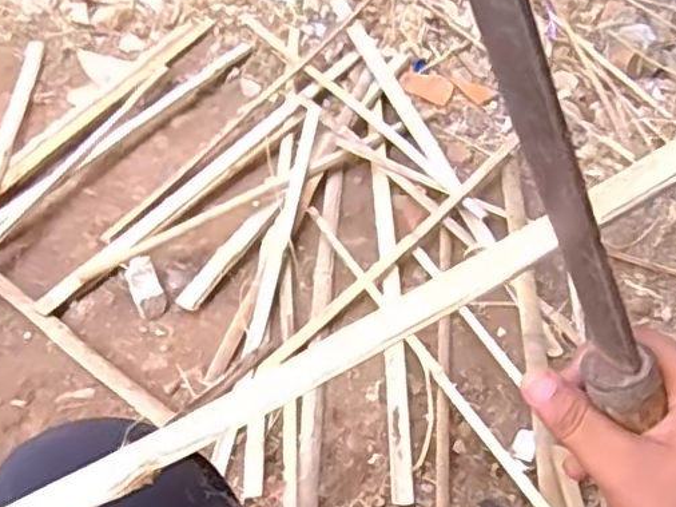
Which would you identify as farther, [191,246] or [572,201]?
[191,246]

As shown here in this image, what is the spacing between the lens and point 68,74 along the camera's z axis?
1.528m

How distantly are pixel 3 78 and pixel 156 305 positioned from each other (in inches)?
27.78

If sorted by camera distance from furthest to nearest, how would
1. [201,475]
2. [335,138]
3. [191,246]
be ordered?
[335,138] > [191,246] > [201,475]

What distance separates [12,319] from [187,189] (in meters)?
0.343

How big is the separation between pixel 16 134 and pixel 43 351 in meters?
0.480

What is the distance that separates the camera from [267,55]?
5.221 feet

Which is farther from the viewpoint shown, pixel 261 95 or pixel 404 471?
pixel 261 95

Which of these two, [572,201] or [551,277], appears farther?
[551,277]

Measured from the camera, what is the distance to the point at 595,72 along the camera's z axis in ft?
4.950

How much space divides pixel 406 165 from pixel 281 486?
653mm

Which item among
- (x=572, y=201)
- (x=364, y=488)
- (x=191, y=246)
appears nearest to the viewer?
(x=572, y=201)

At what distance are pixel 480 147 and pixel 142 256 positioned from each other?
644 millimetres

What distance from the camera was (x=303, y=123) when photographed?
1.314 m

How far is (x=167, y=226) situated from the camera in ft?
3.972

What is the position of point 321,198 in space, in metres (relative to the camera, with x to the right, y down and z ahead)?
(-0.025, -0.088, 1.251)

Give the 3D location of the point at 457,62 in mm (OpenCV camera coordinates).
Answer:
(247, -386, 1541)

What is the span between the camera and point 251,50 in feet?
5.216

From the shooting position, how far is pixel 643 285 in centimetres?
118.6

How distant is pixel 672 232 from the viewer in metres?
1.271

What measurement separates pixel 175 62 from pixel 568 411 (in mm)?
1357

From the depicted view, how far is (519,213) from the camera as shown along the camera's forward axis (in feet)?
4.071

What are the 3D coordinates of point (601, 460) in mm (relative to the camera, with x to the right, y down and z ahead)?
(111, 87, 300)
